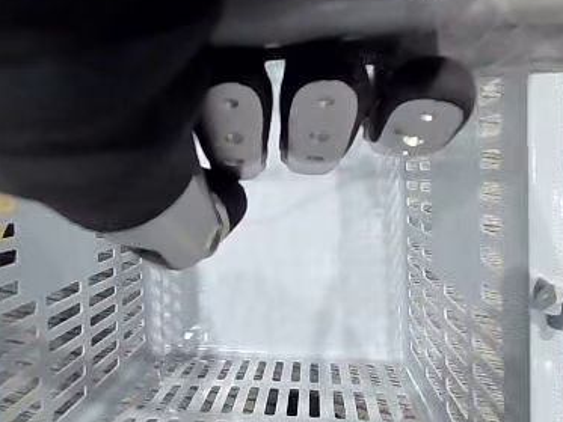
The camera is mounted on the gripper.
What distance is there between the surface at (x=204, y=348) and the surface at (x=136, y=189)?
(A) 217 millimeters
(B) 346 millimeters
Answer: (B)
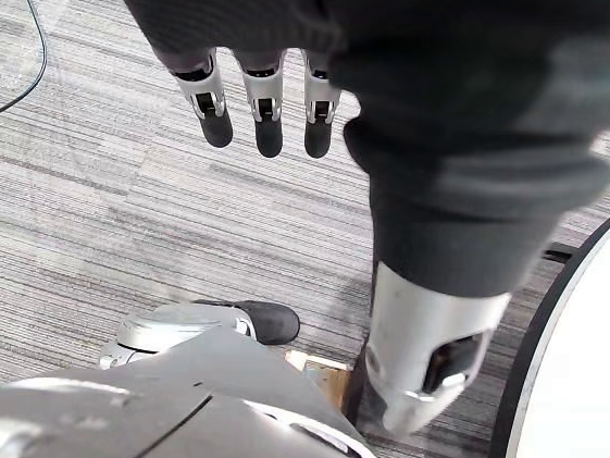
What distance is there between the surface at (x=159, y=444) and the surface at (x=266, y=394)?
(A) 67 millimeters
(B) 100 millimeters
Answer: (A)
